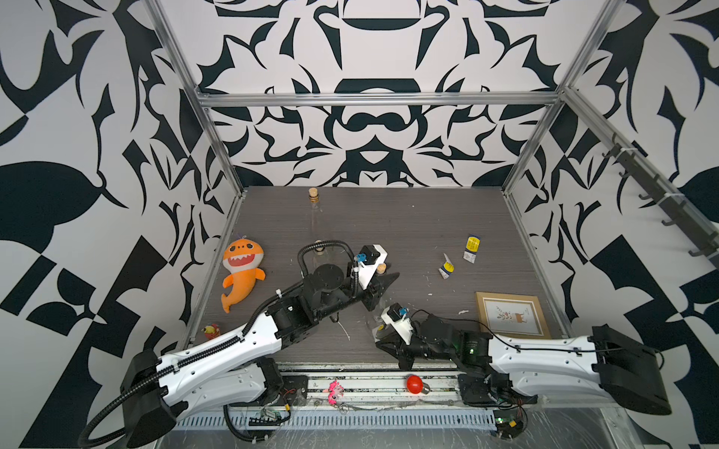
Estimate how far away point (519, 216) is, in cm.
120.0
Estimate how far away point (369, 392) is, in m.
0.766
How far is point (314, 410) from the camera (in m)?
0.726
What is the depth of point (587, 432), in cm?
70.0
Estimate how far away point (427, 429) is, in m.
0.706
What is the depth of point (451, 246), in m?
1.047
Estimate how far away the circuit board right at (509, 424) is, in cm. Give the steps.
Physical span ~ 7.3 cm
Opposite edges: (495, 424), (523, 424)
Span in the image = 523 - 495 = 28 px
Focal length ~ 280 px
Distance from the camera = focal length * physical span / span in the image = 280 * 7.3 / 28 = 73.0 cm
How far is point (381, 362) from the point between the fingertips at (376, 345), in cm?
9.7
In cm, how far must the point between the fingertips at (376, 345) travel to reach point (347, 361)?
12.6
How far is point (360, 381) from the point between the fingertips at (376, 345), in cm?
12.8
